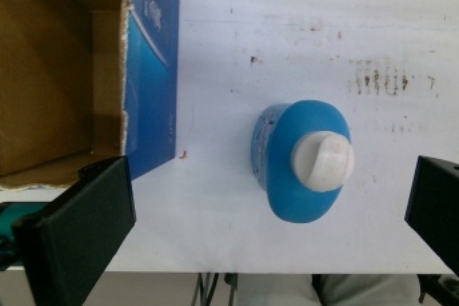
Measured side to side, is the white cap larger than 67 millimetres? Reply YES or NO.
NO
Which sits further from the lens, the white cap or the box?
the box
